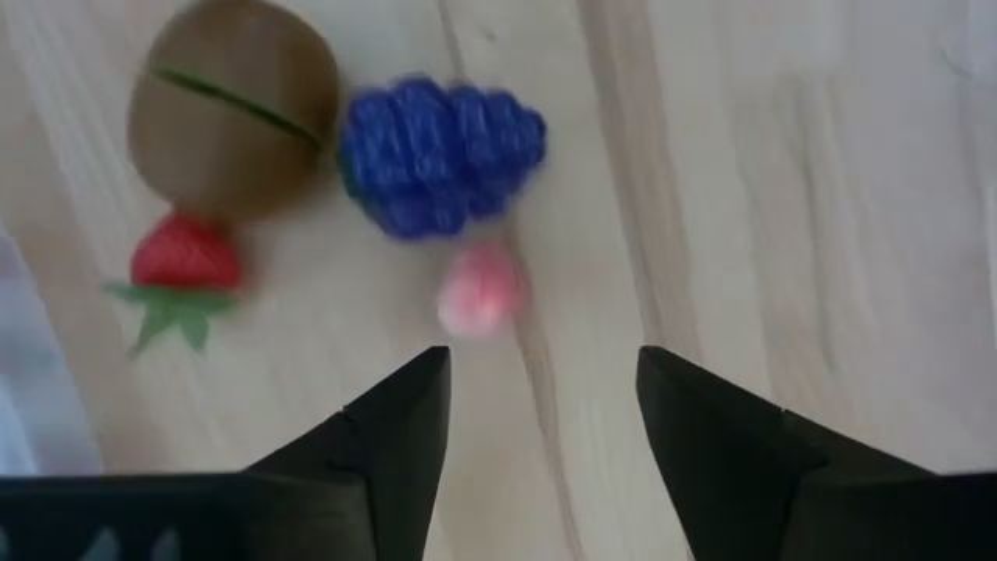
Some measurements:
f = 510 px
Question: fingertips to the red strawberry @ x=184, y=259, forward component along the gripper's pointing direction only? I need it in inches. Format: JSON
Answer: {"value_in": 1.9}

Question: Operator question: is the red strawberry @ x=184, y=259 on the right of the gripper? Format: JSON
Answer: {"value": false}

